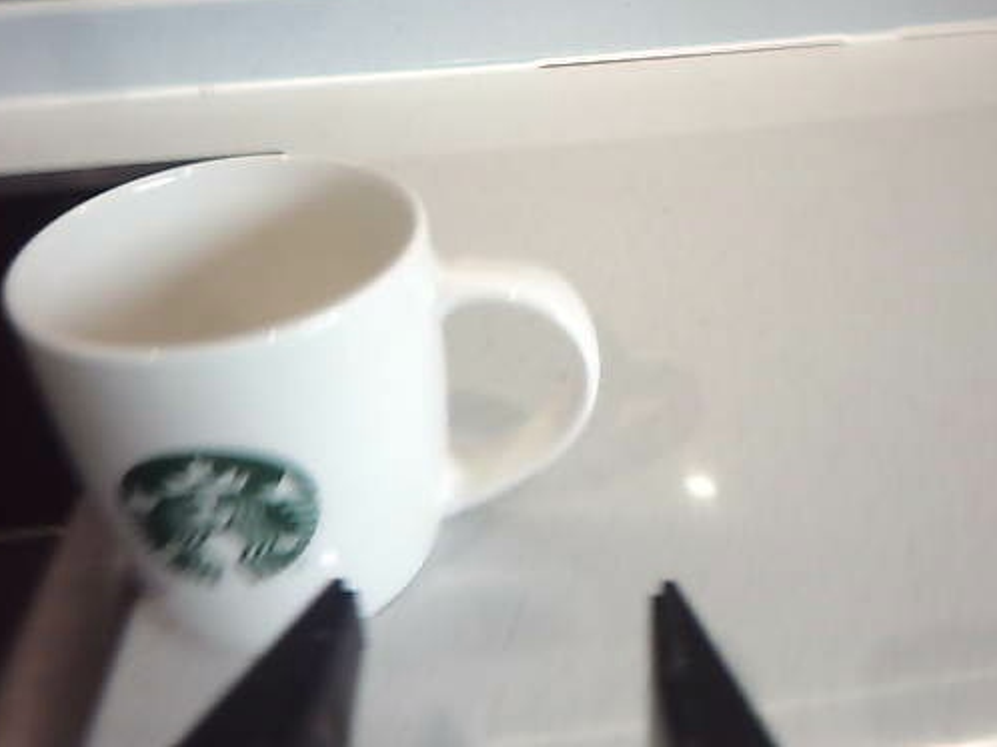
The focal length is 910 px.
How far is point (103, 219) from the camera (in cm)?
20.7
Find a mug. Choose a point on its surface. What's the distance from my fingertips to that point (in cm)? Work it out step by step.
Where the fingertips would meet: at (508, 618), depth ≈ 9.6 cm
Mug: at (245, 389), depth ≈ 16.7 cm
Forward = object depth − fingertip depth = 16.7 − 9.6 = 7.1 cm
Right of the fingertips ≈ -5.5 cm
Down from the fingertips ≈ -1.4 cm
Distance = √(forward² + right² + down²) = √(7.1² + (-5.5)² + (-1.4)²) = 9.1 cm
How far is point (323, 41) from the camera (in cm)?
52.1
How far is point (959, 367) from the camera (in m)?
0.297
